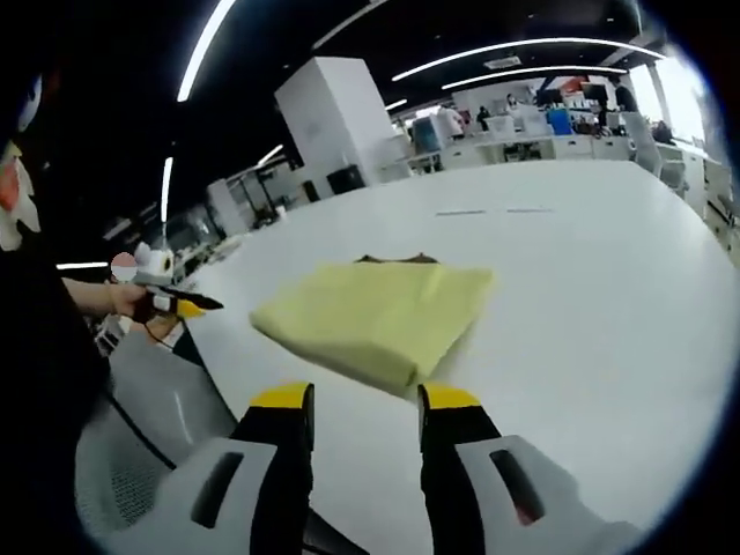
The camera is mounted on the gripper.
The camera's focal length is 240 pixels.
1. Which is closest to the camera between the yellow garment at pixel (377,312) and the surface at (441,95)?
the yellow garment at pixel (377,312)
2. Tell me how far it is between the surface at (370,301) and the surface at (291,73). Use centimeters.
391.7 centimetres
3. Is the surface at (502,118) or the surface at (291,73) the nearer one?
the surface at (502,118)
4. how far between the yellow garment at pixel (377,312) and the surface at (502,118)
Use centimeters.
238.1 centimetres
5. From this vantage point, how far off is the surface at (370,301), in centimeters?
33.1 centimetres
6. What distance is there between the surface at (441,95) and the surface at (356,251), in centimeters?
675.5 centimetres
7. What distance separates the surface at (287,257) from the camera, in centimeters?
72.2 centimetres
